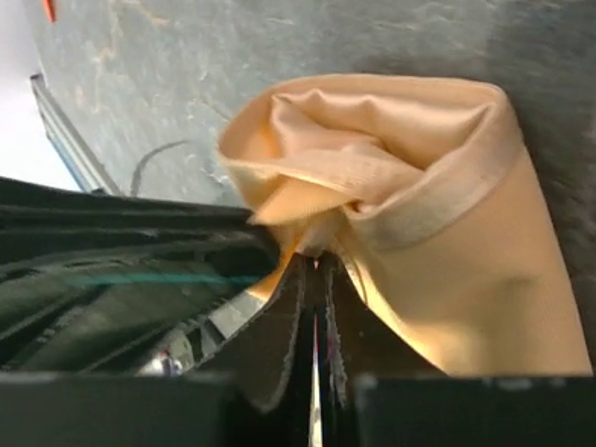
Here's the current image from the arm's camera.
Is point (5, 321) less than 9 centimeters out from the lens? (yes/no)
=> no
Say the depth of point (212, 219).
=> Point (212, 219) lies at roughly 12.8 centimeters from the camera.
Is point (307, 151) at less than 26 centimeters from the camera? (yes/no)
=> yes
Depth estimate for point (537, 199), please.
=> From the viewpoint of this photo, point (537, 199) is 10.8 centimeters away.
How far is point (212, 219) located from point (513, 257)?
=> The vector from point (212, 219) to point (513, 257) has a length of 6.1 centimeters.
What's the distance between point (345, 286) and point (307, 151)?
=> From point (345, 286) to point (307, 151) it is 3.3 centimeters.
